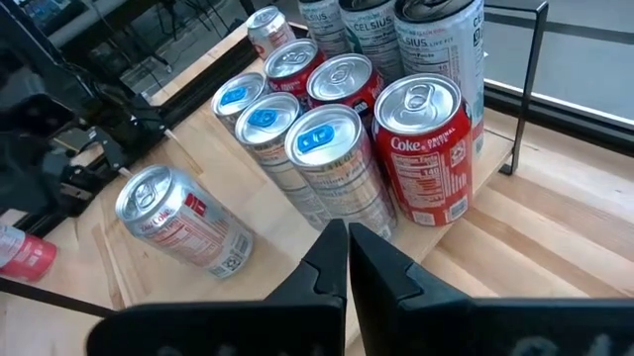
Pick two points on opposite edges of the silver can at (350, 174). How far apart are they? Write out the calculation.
True size: about 4.5 cm
Opposite edges: (315, 191), (376, 162)
Apparent size = sqrt((376 - 315)^2 + (191 - 162)^2) = 68 px
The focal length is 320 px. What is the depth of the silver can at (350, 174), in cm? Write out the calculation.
Depth = focal length * true size / apparent size = 320 * 4.5 / 68 = 21.2 cm
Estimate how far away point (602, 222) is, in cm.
27.7
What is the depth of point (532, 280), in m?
0.272
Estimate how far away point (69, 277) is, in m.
0.486
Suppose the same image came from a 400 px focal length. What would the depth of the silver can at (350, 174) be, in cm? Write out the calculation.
Depth = focal length * true size / apparent size = 400 * 4.5 / 68 = 26.5 cm
